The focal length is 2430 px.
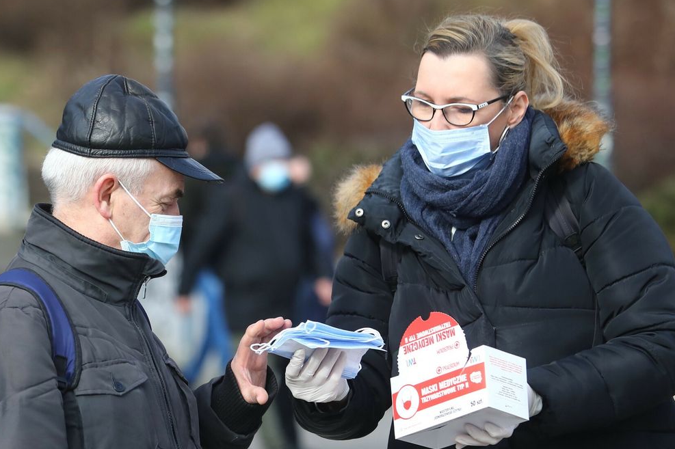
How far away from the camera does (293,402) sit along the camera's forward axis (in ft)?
20.6

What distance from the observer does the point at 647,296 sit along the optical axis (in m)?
5.73

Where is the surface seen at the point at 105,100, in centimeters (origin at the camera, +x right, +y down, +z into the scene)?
(-53, -29, 558)

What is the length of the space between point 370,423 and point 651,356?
39.6 inches

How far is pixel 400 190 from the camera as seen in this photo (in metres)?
6.32

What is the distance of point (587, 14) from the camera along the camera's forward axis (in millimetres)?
55967

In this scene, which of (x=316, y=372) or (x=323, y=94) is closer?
(x=316, y=372)

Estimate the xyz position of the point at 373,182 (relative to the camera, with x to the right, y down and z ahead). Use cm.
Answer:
(10, -11, 655)

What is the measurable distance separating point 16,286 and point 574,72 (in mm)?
2886

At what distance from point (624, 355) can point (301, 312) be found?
39.1ft

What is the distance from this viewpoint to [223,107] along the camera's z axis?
6240 centimetres

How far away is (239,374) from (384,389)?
1.51 ft

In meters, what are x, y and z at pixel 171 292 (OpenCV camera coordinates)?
(-1.67, 0.68, 24.51)

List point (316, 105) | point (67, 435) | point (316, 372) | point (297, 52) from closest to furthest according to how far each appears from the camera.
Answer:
point (67, 435) → point (316, 372) → point (316, 105) → point (297, 52)

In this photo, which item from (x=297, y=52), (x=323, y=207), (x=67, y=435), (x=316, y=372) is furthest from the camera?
(x=297, y=52)

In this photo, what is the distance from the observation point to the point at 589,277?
589cm

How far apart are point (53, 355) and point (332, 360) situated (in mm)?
1007

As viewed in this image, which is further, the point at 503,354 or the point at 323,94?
the point at 323,94

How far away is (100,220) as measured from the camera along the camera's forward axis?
5.54 m

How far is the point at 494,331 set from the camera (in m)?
5.89

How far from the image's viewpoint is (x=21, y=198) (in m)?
28.9

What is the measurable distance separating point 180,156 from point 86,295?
50 centimetres

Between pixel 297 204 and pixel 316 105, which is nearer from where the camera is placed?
pixel 297 204
